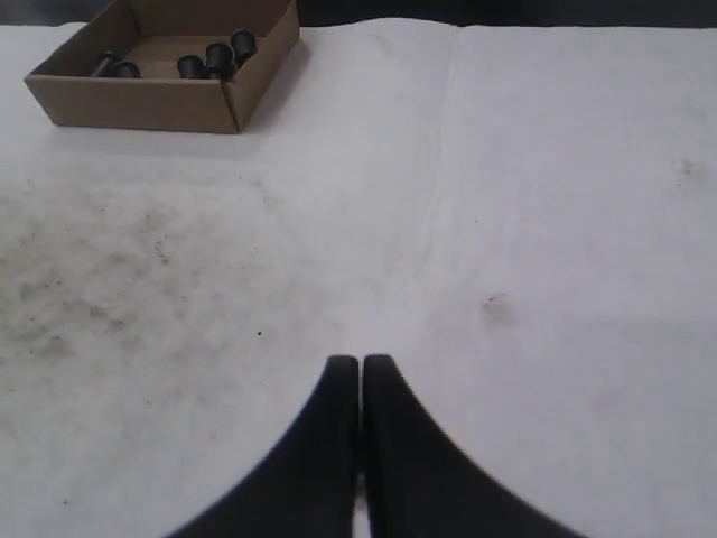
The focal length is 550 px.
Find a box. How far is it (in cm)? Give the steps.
Position in the image: (145, 100)
Edges: (36, 67), (279, 67)
Apparent span = 279 - 36 = 243 px
Physical span ≈ 17.2 cm
Distance = focal length · physical span / apparent span = 550 · 17.2 / 243 = 38.9 cm
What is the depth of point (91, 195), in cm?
33.9
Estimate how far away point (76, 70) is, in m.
0.43
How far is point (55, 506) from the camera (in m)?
0.21
